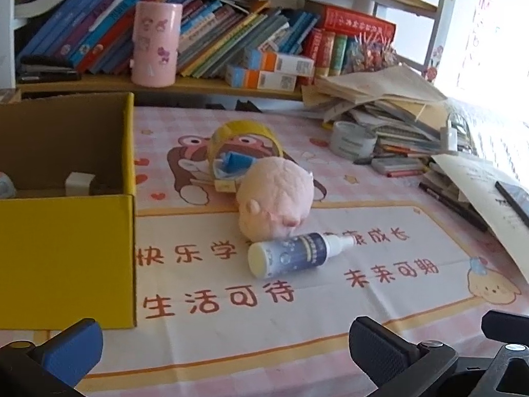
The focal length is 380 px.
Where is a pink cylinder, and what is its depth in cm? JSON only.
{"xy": [155, 44], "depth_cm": 63.5}
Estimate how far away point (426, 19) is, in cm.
82.6
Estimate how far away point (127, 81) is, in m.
0.701
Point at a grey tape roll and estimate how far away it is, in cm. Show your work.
Pixel: (352, 140)
Opposite edges: (330, 135), (374, 148)
Apparent size = √((374 − 330)² + (148 − 135)²) = 46 px
Real size ≈ 7.9 cm
Distance = focal length × real size / apparent size = 380 × 7.9 / 46 = 65.3 cm
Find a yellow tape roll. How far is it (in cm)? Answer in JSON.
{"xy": [244, 141], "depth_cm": 44.8}
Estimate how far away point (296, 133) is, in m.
0.694
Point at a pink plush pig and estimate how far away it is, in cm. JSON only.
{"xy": [275, 198], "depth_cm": 35.7}
